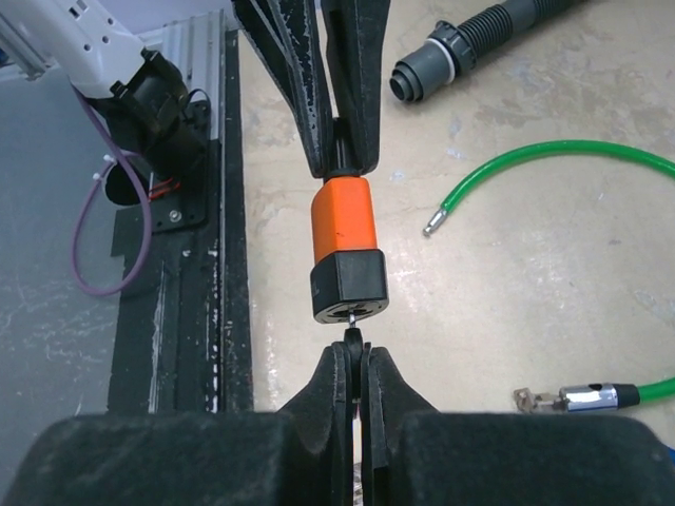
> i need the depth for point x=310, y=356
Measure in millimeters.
From the lens, point x=310, y=356 is about 442 millimeters away.
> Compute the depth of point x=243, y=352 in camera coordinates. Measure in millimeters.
From the lens, point x=243, y=352 is about 460 millimeters away.
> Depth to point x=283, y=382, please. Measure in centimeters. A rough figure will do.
Looking through the camera, point x=283, y=382 is about 44 centimeters away.
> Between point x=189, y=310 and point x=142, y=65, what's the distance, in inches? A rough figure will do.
The actual distance between point x=189, y=310 and point x=142, y=65 is close to 10 inches.
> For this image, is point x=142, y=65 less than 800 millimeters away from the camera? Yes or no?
yes
